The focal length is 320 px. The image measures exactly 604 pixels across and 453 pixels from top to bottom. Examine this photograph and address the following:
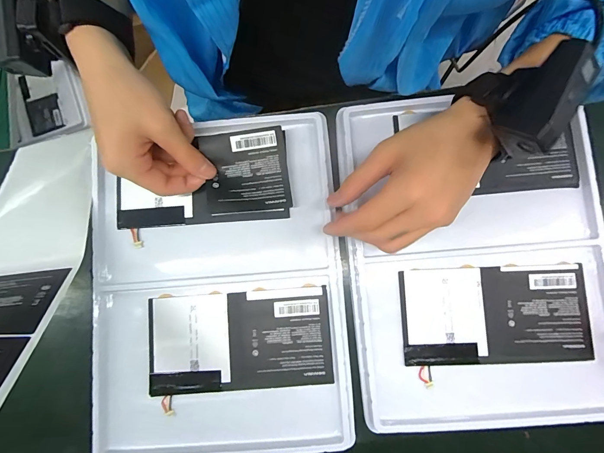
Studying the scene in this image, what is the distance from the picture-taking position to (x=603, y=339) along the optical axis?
0.995ft

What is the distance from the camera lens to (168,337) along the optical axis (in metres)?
0.310

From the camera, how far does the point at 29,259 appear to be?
0.268m

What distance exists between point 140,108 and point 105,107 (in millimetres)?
27

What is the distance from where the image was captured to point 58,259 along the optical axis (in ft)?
0.882

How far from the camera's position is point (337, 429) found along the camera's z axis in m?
0.291

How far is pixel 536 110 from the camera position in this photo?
0.200m

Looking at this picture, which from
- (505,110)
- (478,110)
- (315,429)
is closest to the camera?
(505,110)

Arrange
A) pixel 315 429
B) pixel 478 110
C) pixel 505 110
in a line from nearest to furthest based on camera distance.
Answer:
pixel 505 110, pixel 478 110, pixel 315 429

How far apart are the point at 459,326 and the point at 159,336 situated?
29.1 cm

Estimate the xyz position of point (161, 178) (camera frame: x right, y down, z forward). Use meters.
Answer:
(-0.127, -0.043, 0.287)

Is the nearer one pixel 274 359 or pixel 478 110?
pixel 478 110

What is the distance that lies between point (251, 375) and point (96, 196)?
0.234m

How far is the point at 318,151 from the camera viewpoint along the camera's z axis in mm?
323

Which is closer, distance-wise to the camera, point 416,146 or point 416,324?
point 416,146

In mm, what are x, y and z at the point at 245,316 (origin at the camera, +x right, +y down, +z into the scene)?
(-54, 87, 309)

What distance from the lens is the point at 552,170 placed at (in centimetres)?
31.9

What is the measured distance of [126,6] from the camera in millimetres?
295

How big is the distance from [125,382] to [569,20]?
478mm

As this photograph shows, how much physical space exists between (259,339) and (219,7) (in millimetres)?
274

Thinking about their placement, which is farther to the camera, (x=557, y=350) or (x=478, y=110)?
(x=557, y=350)

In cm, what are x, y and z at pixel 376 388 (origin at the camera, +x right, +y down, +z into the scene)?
(7.0, 15.2, 29.9)

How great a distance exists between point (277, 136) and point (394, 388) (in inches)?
10.39
